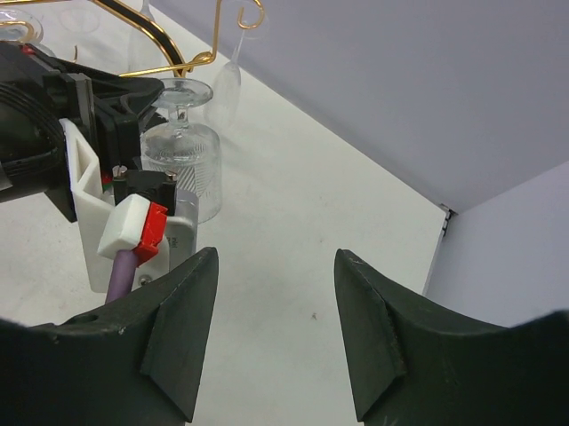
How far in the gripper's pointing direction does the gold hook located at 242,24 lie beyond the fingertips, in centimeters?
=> Close to 37.8cm.
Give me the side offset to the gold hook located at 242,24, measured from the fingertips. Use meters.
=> About 0.048m left, I think.
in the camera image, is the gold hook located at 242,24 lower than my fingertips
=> No.
